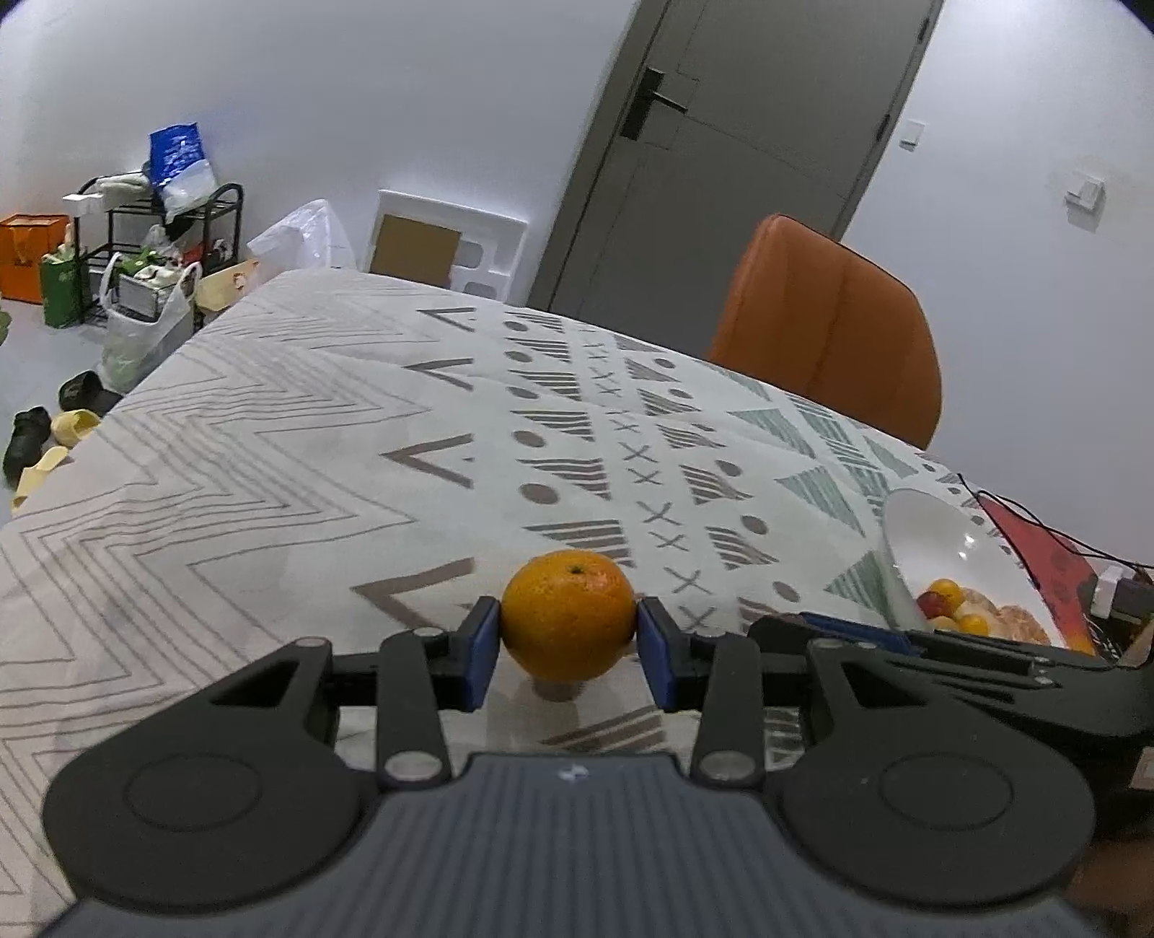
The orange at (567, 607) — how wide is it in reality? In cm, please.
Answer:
Somewhere near 3.6 cm.
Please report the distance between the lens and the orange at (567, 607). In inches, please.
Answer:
I'd say 5.4 in.
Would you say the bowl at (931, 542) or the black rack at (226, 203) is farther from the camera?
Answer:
I'd go with the black rack.
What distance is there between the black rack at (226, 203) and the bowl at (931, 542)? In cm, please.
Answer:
~183.8 cm
